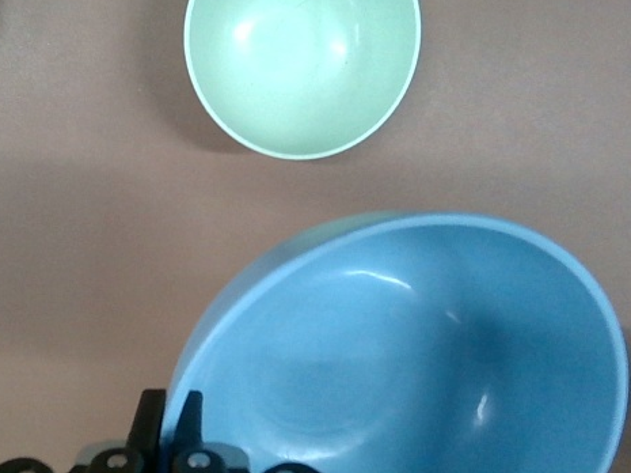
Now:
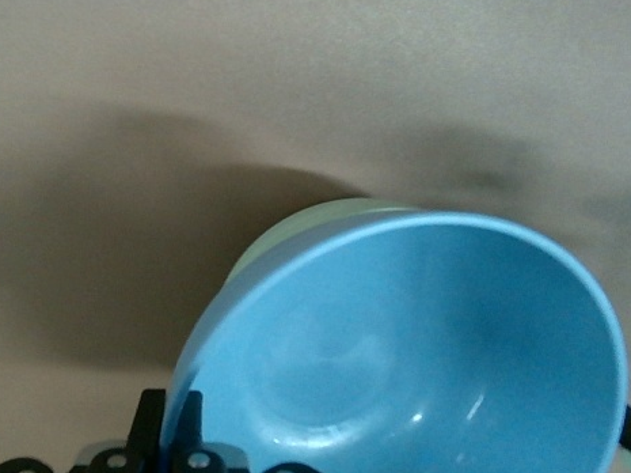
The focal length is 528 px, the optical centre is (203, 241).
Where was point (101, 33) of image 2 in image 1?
hidden
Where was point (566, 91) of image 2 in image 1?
out of view
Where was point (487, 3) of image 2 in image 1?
out of view
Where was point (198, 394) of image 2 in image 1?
on the gripper
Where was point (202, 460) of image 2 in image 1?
on the gripper
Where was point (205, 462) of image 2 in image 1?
on the gripper
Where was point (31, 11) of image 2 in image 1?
hidden
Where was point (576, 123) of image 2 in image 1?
out of view
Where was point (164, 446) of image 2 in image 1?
on the gripper
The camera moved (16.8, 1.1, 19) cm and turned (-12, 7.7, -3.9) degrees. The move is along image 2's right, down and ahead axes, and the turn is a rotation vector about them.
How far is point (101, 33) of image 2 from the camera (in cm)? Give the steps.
Match in image 1: hidden, so can't triangulate
Estimated depth: about 20.8 cm
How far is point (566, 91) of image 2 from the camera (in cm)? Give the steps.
Match in image 1: out of view, so can't triangulate
Estimated depth: about 25.1 cm
